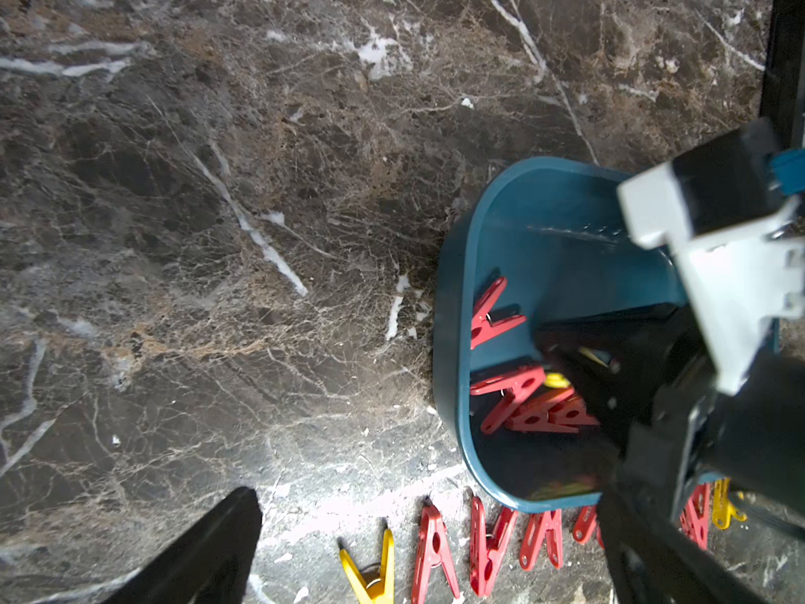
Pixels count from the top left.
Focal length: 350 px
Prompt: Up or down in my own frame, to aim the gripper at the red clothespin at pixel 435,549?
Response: Go down.

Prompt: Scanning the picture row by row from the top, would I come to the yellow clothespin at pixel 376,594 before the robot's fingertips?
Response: No.

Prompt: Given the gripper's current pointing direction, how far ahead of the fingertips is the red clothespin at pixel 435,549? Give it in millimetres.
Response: 64 millimetres more.

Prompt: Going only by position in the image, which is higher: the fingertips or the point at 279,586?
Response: In the image, the fingertips appear higher than the point at 279,586.

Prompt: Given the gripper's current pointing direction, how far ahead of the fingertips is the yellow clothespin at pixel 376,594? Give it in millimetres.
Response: 45 millimetres more.

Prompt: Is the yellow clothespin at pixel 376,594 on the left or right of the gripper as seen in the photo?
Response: Left, I think.

